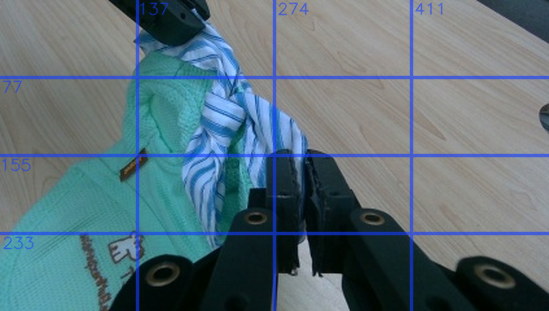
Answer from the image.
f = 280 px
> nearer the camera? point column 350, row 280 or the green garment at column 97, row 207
point column 350, row 280
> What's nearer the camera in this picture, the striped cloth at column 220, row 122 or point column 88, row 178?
the striped cloth at column 220, row 122
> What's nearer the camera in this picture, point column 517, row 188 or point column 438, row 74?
point column 517, row 188
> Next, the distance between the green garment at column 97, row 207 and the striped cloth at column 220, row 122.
approx. 166mm
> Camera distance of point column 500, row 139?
approx. 246mm
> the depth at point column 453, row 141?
approx. 244mm
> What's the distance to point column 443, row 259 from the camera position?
approx. 201mm
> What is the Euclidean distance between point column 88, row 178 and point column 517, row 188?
approx. 345mm
